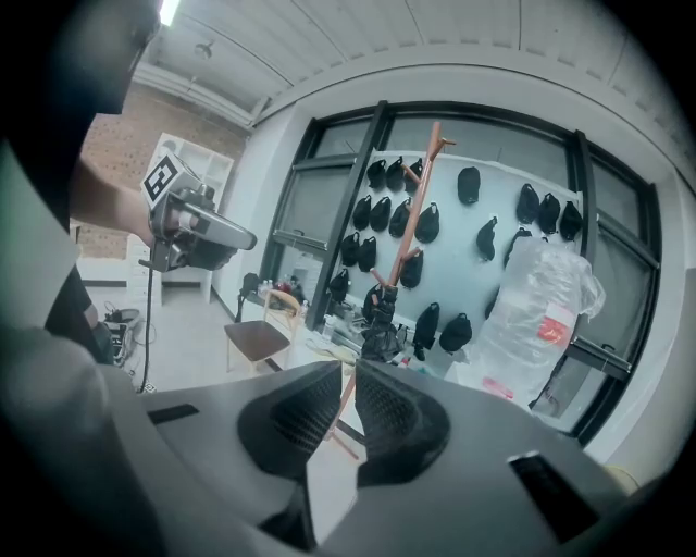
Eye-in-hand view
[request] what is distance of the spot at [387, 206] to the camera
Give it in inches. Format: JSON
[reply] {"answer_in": 44.5}
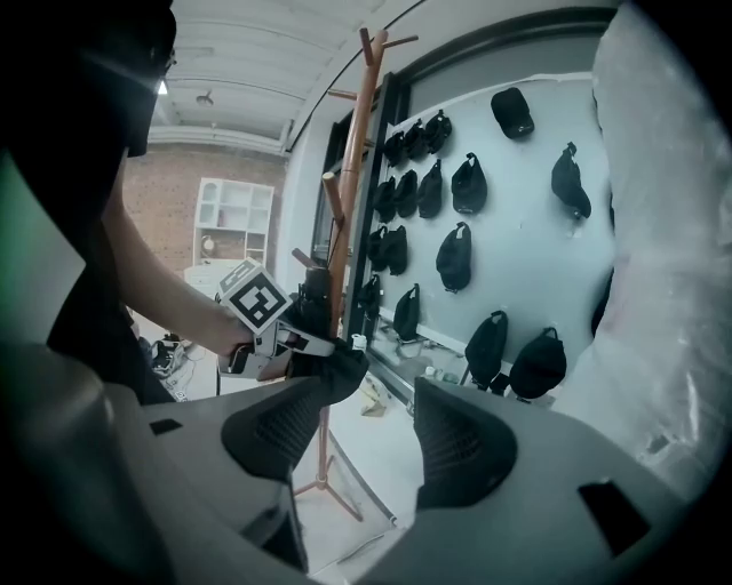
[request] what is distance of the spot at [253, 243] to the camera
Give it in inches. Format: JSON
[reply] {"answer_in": 85.5}
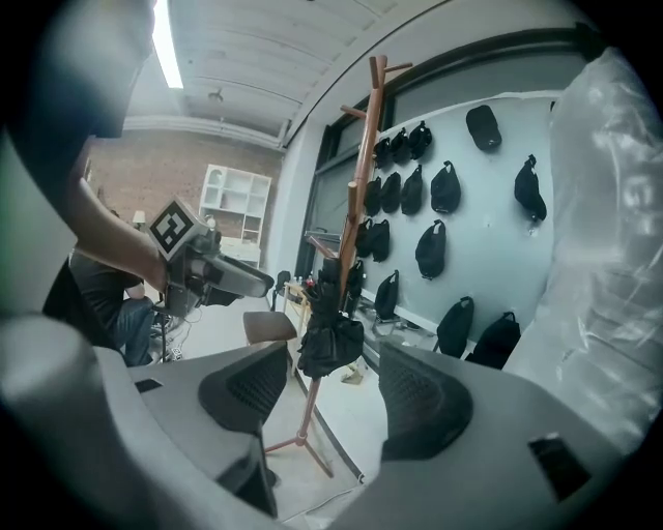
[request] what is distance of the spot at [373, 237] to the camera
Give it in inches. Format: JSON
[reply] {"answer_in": 35.8}
